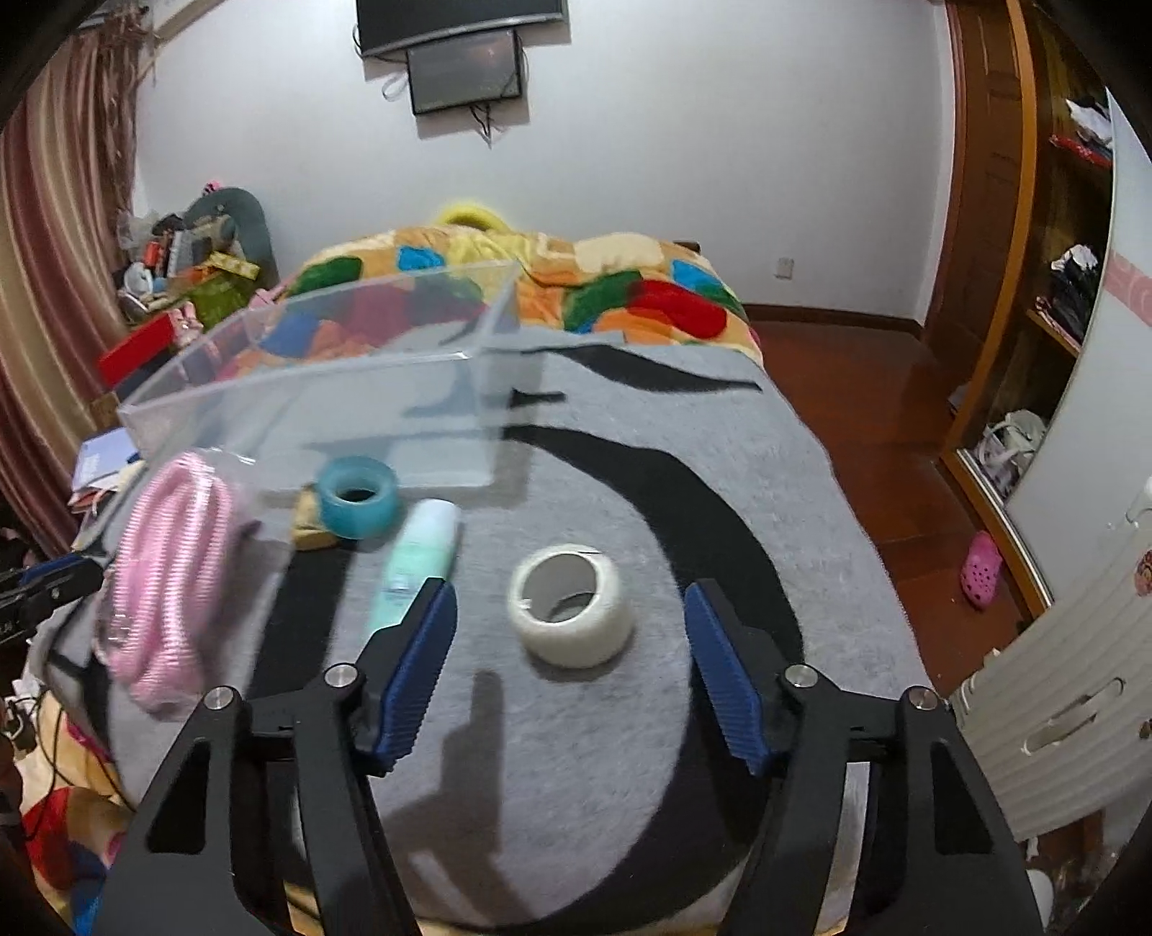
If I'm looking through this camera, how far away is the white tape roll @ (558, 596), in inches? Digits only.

5.9

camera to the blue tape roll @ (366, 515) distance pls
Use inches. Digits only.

7.0

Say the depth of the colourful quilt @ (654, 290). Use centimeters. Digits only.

64.1

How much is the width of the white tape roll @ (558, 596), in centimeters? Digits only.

3.5

